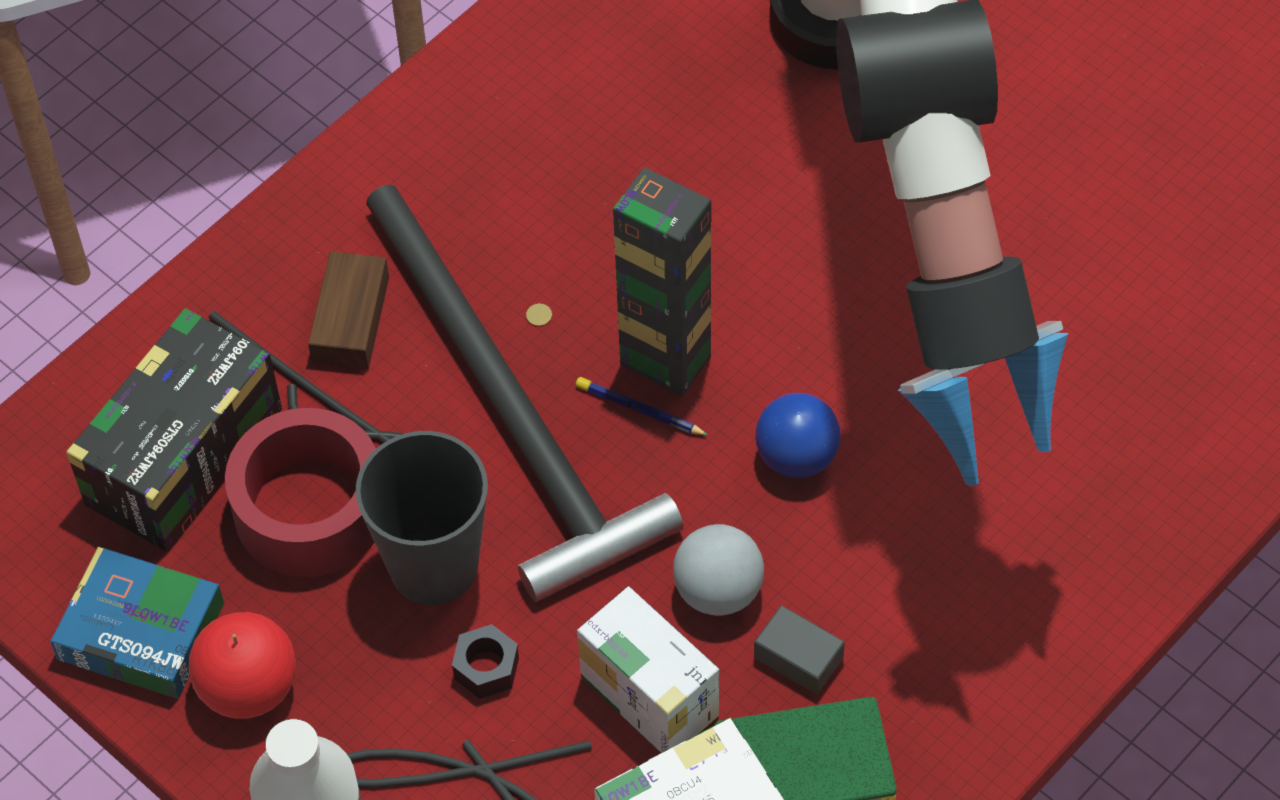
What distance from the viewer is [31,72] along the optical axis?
335.0cm

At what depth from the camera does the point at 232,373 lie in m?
2.061

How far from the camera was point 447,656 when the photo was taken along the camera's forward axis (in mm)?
2030

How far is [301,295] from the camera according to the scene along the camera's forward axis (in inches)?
85.78

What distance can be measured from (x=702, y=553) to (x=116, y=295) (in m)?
1.344

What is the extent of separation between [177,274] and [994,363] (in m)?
0.574

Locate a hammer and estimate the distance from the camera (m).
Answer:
(522, 422), 2.092 m

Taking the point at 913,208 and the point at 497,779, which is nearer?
the point at 913,208

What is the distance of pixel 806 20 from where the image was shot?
2.253 m

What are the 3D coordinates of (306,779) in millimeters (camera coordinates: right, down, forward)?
(-194, 220, 1810)

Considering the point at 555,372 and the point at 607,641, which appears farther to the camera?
the point at 555,372

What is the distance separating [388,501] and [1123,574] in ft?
1.590

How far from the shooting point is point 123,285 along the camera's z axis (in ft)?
10.510

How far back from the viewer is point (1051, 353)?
187.2 cm

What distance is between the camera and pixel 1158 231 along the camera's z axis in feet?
7.195

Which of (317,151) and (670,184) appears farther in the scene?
(317,151)

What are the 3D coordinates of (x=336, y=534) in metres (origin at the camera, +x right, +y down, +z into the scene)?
(-0.197, 0.087, 2.026)

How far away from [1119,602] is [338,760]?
1.766ft

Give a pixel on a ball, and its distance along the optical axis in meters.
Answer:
(718, 569), 1.996 meters
